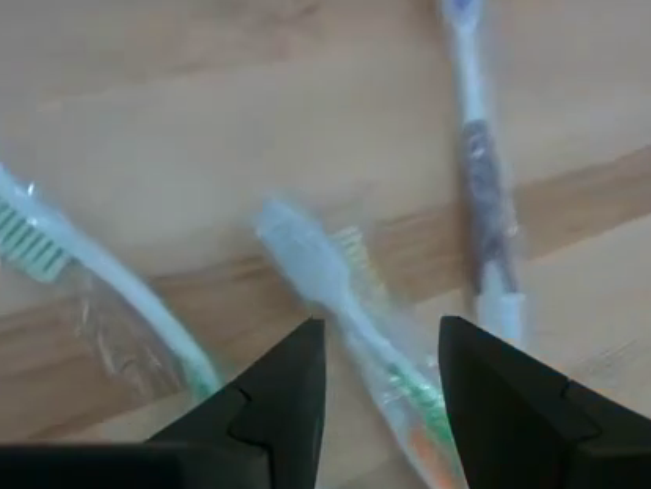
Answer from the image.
fingertips → the toothbrush located at (x=500, y=290) (cm) = 9.0
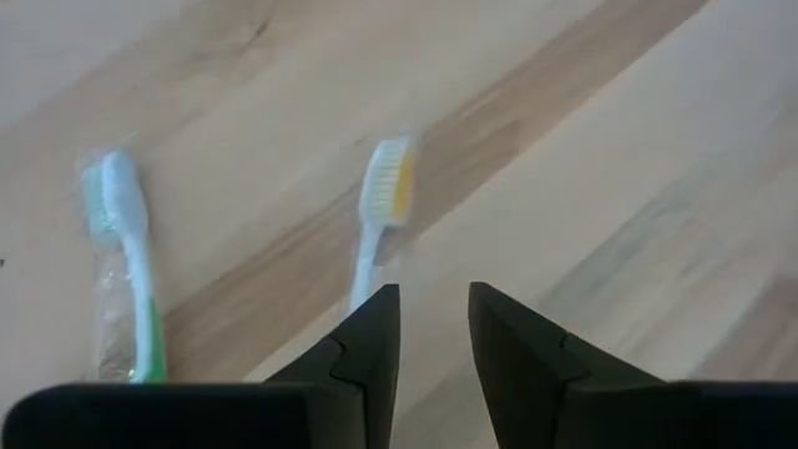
fingertips → the toothbrush located at (x=115, y=205) (cm) = 12.3
